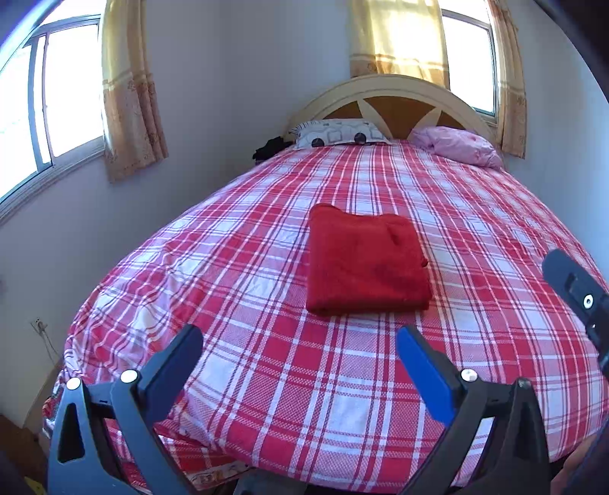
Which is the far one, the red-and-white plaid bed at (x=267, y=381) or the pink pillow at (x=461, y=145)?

The pink pillow.

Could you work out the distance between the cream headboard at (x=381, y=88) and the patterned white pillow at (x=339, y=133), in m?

0.65 m.

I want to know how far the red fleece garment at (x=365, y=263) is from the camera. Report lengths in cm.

34 cm.

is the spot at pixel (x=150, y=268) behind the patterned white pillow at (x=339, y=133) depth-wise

No.

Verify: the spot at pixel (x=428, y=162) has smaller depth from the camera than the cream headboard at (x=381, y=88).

Yes.

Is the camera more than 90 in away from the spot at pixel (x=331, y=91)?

No.

